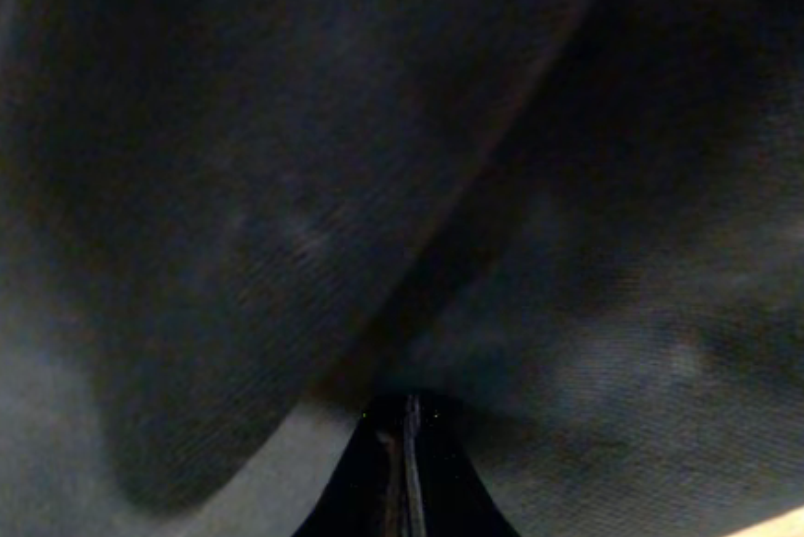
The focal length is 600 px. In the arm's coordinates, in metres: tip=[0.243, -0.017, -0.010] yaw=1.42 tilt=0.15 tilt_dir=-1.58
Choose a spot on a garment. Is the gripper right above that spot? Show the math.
Garment: at (528, 154)
Spot straight below the gripper: (400, 424)
Gap right in the image ≈ 0.016 m
Gap up in the image ≈ 0.047 m
Image right, in the arm's axes = (cos(yaw), sin(yaw)) = (cos(1.42), sin(1.42)) = (0.150, 0.989)
Image up, in the arm's axes = (-sin(yaw), cos(yaw)) = (-0.989, 0.150)
Move = gap right × image right + gap up × image up = 0.016 × (0.150, 0.989) + 0.047 × (-0.989, 0.150) = (-0.044, 0.023) m
New position = tip + move = (0.243, -0.017) + (-0.044, 0.023) = (0.199, 0.006) m
Distance to move = √((-0.044)² + 0.023²) = 0.050 m
Lined up (within 0.02 m)? 0.050 ≥ 0.02, so no
